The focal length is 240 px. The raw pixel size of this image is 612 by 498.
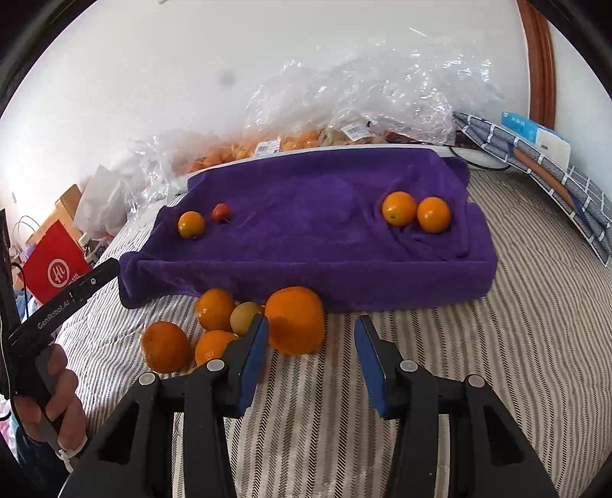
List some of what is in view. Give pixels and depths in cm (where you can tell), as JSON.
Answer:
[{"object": "small red fruit", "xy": [221, 212], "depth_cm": 26.0}, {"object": "pale yellowish fruit", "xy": [245, 318]}]

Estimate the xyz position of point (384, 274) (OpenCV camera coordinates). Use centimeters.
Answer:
(4.5, 0.8, 13.9)

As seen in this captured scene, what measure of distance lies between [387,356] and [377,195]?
0.193 meters

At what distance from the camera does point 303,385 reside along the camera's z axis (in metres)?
0.132

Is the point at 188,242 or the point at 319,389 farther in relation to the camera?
the point at 188,242

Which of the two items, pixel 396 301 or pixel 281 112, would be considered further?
pixel 281 112

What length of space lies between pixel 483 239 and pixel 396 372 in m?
0.132

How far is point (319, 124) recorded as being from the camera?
375 mm

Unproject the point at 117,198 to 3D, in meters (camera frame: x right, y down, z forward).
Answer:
(-0.494, -0.158, 0.438)

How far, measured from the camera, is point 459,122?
0.885ft

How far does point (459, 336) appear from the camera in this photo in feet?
0.428

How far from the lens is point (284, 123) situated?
38.9 cm

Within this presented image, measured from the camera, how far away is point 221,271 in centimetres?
16.8

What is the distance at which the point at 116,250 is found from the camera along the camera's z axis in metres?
0.316

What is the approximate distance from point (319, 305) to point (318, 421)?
72mm

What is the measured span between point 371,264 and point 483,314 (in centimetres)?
9.7

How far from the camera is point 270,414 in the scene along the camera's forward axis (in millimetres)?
121

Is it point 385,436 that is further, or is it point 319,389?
point 319,389
